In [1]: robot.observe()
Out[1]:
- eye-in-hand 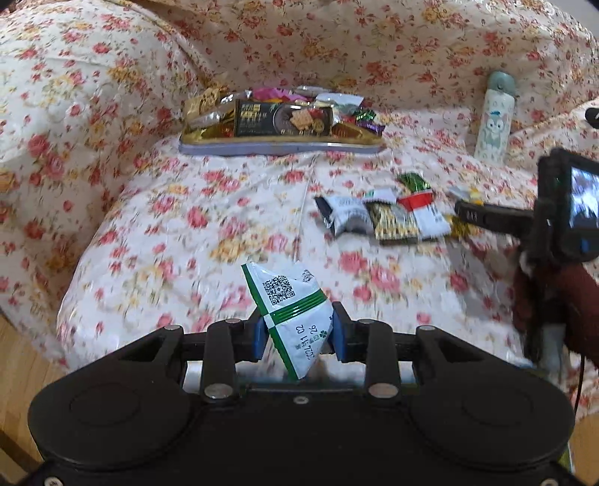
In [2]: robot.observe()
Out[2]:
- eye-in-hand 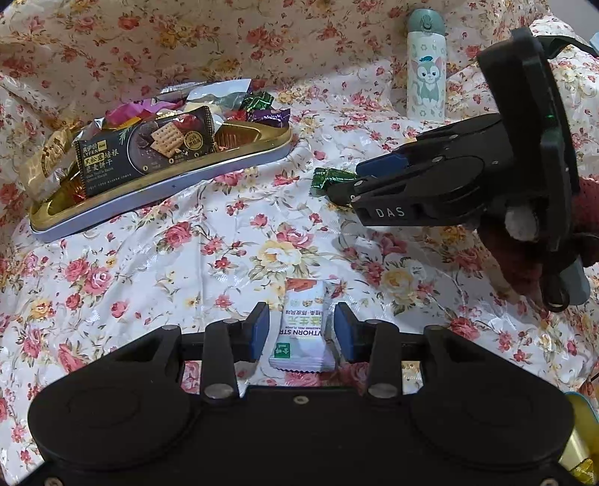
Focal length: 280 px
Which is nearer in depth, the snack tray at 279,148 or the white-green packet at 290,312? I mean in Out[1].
the white-green packet
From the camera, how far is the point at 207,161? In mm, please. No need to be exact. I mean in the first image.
361mm
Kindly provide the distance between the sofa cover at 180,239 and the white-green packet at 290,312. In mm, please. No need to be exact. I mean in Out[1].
183mm
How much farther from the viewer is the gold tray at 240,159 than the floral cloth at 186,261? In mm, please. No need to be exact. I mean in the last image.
45mm
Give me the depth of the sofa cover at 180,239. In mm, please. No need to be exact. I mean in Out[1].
263mm
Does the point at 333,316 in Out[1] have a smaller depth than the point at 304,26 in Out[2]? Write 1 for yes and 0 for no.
1
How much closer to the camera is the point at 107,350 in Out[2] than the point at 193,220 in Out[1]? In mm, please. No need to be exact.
137mm
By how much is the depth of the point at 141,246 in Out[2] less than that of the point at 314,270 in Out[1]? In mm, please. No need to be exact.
48mm
